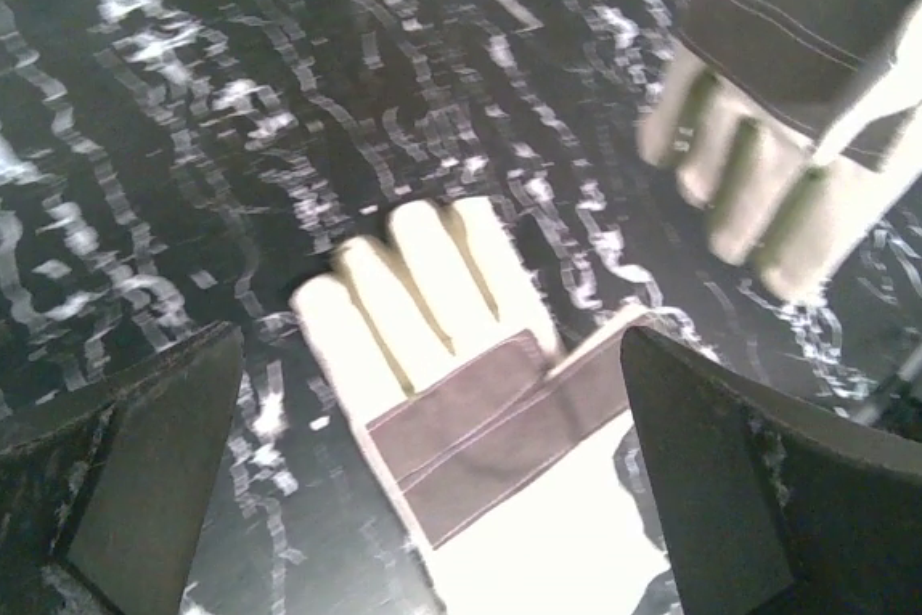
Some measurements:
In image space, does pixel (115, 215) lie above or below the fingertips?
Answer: above
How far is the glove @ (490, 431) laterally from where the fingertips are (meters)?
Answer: 0.031 to the right
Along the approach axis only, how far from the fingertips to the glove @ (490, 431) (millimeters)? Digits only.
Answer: 71
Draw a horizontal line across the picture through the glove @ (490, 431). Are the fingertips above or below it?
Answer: above
